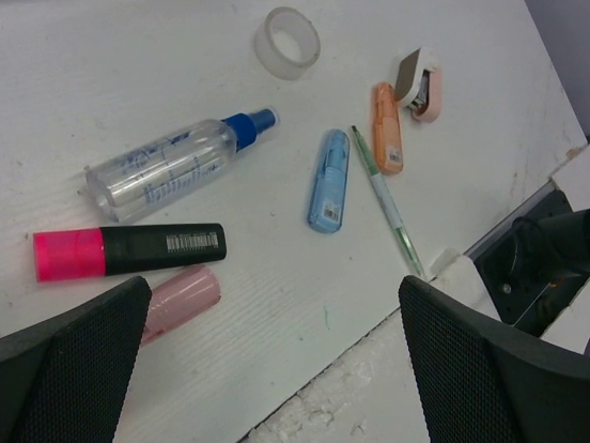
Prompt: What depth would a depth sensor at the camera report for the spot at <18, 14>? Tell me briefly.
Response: That's 24.2 cm.

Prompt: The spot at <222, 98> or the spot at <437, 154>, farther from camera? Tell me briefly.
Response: The spot at <437, 154> sits farther back.

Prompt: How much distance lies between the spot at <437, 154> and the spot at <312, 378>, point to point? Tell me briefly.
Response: I'd say 24.8 cm.

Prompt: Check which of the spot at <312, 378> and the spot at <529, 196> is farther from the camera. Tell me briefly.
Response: The spot at <529, 196> is further away.

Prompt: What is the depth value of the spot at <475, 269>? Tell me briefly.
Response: Roughly 38.9 cm.

